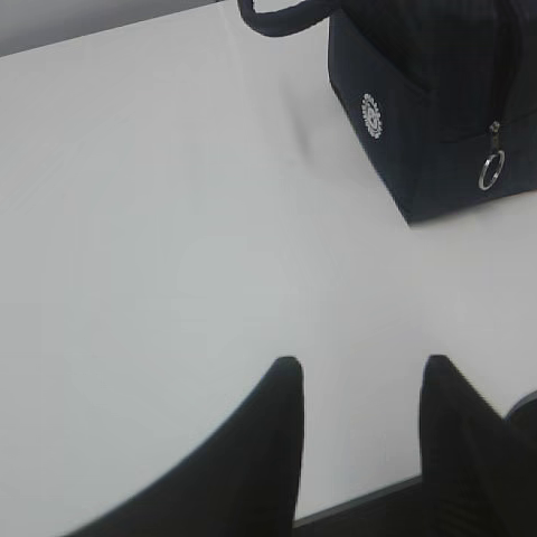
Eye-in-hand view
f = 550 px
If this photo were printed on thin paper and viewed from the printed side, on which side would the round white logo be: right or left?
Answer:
right
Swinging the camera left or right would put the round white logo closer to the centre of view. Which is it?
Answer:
right
